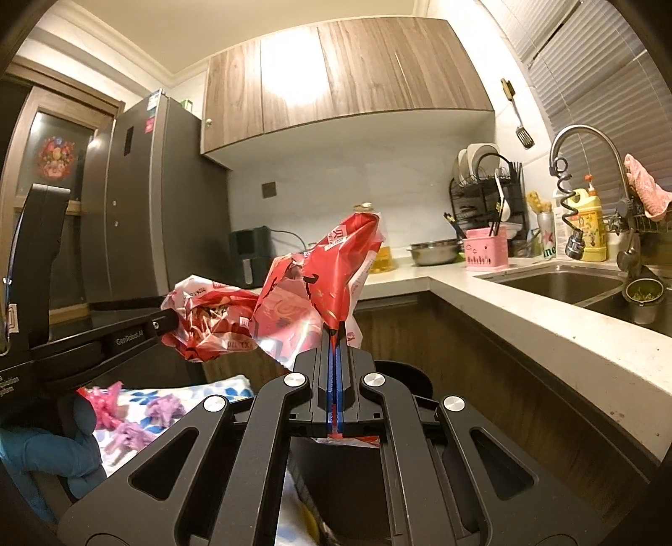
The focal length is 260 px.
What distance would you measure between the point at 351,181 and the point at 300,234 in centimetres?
41.4

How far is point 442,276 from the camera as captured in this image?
73.6cm

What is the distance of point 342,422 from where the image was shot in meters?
0.07

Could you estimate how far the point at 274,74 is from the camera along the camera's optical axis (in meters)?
1.03

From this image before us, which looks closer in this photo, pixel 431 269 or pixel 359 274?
pixel 359 274

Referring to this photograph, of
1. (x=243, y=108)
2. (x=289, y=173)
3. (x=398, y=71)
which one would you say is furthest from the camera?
(x=289, y=173)

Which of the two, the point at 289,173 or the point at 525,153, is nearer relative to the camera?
the point at 525,153

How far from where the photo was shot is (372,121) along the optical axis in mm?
1078

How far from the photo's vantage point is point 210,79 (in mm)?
1071

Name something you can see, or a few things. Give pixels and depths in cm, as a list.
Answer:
- black bin [402,373]: 38.4 cm

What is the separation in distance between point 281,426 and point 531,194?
1.05m

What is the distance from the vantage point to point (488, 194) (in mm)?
1047

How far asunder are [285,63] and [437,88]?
2.588 ft

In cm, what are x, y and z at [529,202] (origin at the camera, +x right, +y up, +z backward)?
(74.1, 24.4, -73.1)

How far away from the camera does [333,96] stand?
1007 millimetres

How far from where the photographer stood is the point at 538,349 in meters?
0.21

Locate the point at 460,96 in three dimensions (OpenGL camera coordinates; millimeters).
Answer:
(626, 834, -932)

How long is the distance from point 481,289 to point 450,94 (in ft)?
3.41
